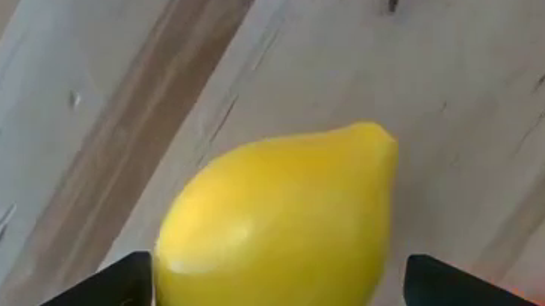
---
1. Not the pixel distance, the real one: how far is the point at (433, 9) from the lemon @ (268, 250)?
approx. 0.08 meters
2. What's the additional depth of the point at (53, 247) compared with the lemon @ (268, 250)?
approx. 0.03 meters
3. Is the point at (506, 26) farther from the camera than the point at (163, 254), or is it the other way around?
the point at (506, 26)
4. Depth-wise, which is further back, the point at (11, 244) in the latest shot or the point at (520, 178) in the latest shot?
the point at (520, 178) in the latest shot
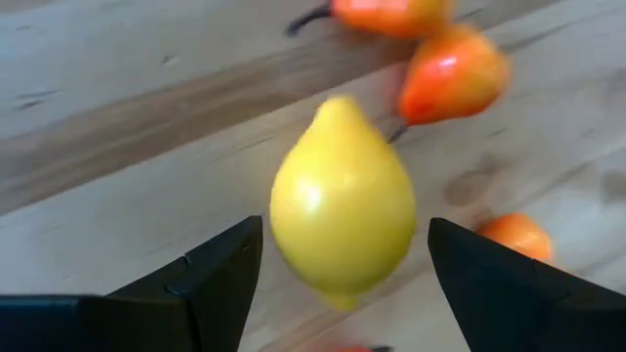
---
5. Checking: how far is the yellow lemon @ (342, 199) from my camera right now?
approx. 0.08 meters
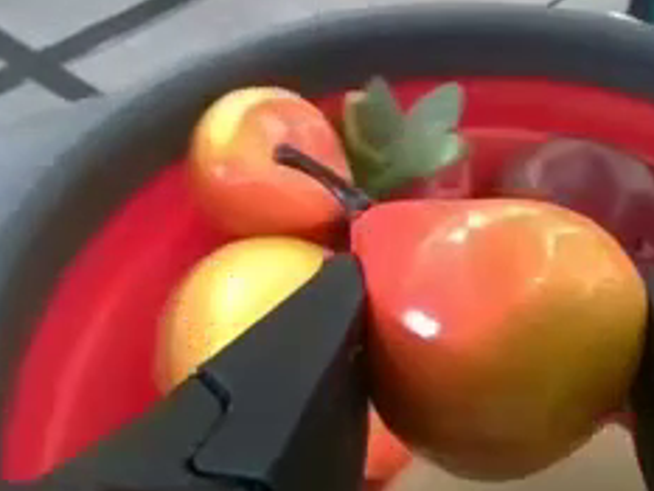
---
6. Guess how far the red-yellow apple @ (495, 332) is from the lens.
approx. 0.09 meters
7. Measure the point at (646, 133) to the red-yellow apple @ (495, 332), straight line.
approx. 0.14 meters
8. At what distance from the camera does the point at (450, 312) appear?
approx. 0.09 meters
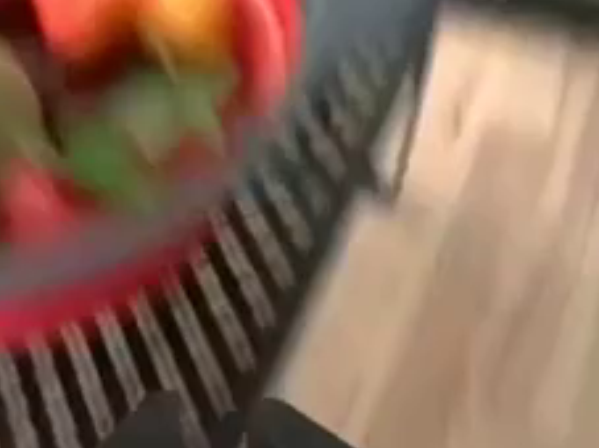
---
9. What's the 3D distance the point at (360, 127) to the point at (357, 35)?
approx. 0.09 meters
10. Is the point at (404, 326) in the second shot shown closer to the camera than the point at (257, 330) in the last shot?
yep
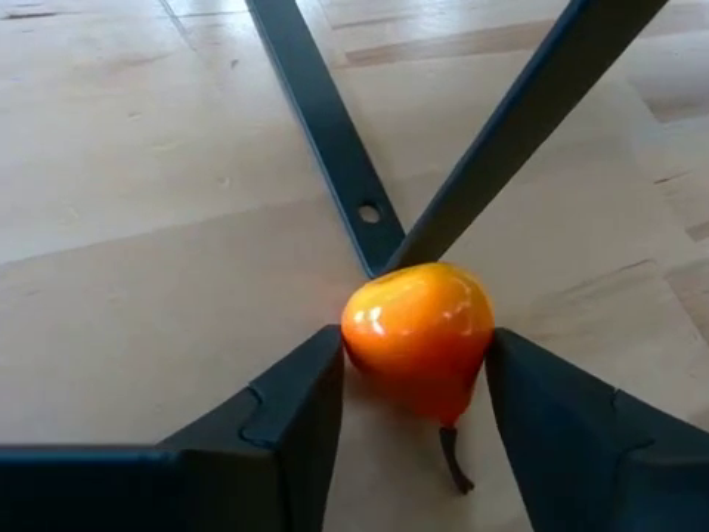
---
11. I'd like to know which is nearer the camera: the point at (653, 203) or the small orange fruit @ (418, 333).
the small orange fruit @ (418, 333)
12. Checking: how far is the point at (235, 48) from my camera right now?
approx. 0.15 meters
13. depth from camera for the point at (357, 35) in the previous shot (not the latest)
approx. 0.22 meters
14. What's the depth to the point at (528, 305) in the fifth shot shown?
approx. 0.13 meters
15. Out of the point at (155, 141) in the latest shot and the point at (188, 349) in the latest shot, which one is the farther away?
the point at (155, 141) in the latest shot
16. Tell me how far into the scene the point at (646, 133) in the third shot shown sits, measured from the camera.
approx. 0.21 meters
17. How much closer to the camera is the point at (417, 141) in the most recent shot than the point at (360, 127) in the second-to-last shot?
0.16 meters
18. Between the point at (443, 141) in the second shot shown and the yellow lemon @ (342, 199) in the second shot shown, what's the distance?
approx. 0.08 meters
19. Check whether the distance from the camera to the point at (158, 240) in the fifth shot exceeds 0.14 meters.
nope
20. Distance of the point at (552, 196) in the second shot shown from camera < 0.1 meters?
nope
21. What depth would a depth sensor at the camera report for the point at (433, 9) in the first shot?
approx. 0.12 meters
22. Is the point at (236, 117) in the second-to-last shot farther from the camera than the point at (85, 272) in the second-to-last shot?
yep
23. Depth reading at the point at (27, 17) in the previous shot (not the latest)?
approx. 0.26 meters
